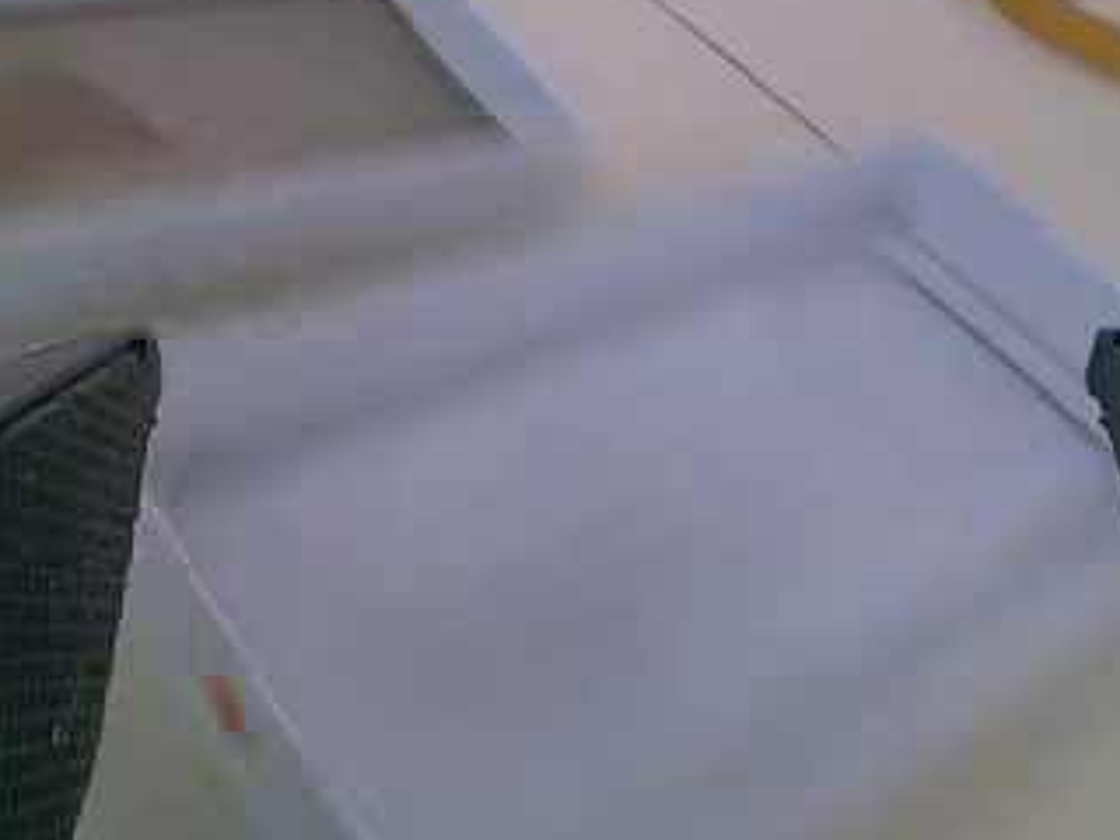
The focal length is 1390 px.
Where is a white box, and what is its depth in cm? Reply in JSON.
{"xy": [785, 561], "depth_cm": 21.8}
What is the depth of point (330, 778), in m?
0.15
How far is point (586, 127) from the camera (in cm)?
30.6
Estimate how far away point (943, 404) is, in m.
0.26
